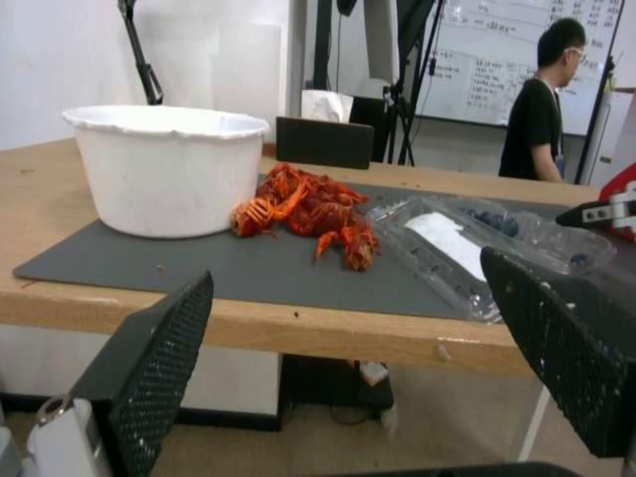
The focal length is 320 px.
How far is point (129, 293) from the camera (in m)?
0.266
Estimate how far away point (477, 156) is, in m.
2.831
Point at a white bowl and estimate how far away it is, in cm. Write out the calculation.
Location: (171, 169)
Edge pixels: (85, 170), (257, 173)
Span in the image = sqrt((257 - 85)**2 + (173 - 170)**2) = 172 px
Actual span ~ 18.4 cm
Distance = focal length * actual span / span in the image = 320 * 18.4 / 172 = 34.2 cm
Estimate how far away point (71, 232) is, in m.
0.347
